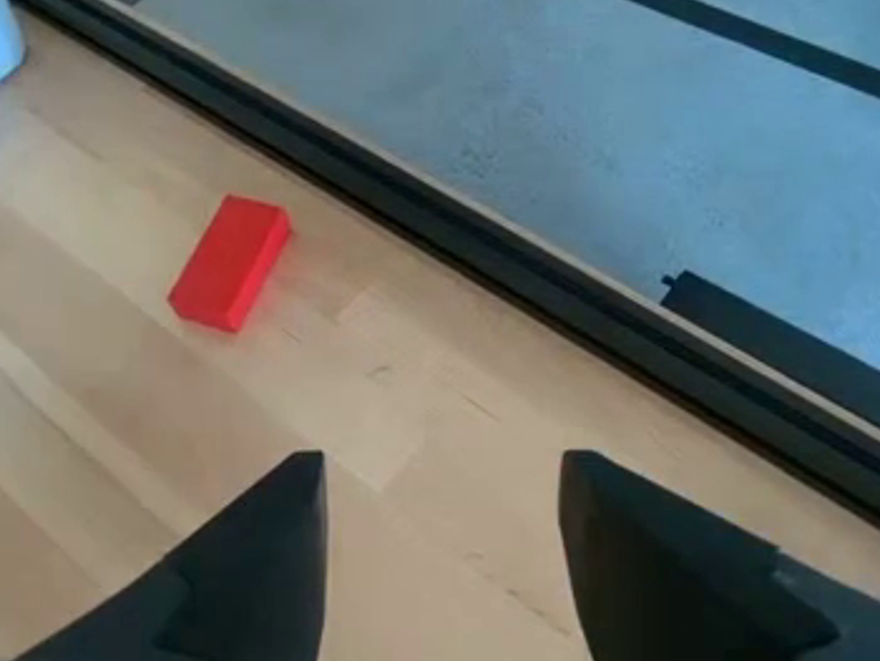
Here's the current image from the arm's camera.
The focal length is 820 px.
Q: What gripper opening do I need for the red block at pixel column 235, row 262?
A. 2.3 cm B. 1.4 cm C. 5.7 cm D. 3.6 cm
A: D
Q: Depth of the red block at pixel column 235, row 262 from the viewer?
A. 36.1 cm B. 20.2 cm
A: A
